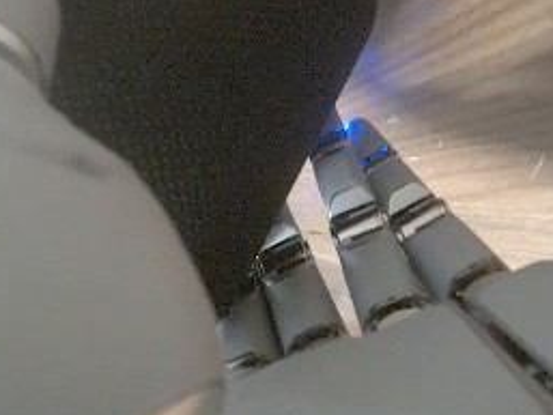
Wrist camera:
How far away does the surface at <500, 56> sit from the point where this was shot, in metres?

It's about 0.142 metres away.

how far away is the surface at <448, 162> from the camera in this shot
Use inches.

Depth: 8.0 inches.

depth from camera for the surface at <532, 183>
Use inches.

I'd estimate 6.9 inches.

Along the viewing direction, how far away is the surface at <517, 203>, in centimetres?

Estimated at 19.0 centimetres.

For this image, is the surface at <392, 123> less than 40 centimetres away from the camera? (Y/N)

Y

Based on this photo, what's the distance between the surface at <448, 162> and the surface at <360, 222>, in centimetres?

10.7 centimetres

